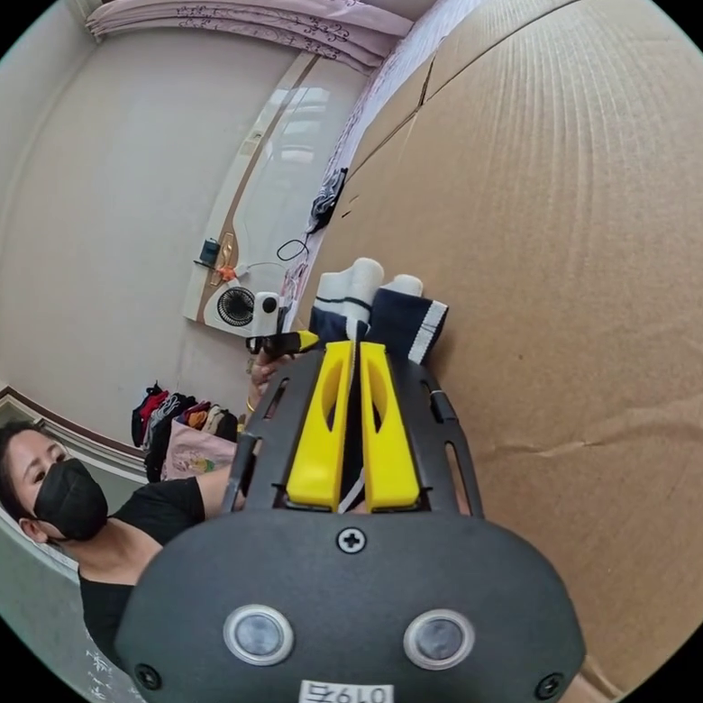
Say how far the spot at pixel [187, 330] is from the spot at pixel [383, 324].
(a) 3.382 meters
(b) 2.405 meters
(b) 2.405 meters
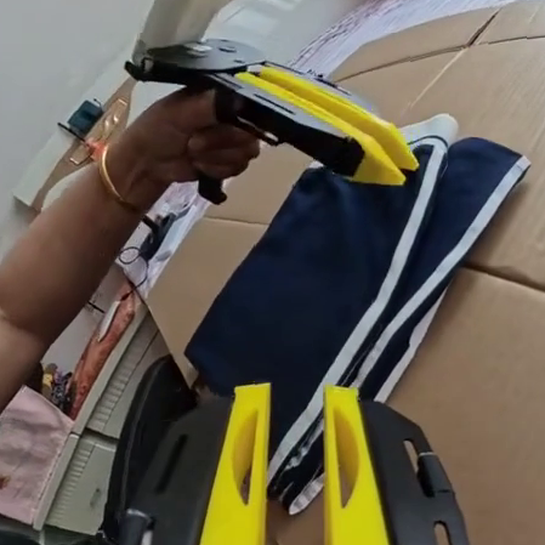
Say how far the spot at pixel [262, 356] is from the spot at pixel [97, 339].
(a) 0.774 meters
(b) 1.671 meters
(b) 1.671 meters
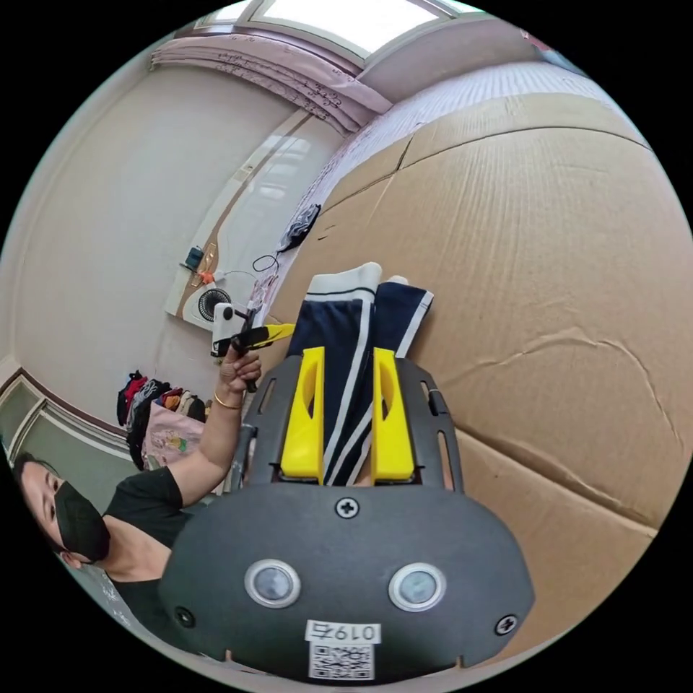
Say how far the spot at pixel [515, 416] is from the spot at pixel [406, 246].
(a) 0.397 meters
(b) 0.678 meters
(a) 0.397 meters
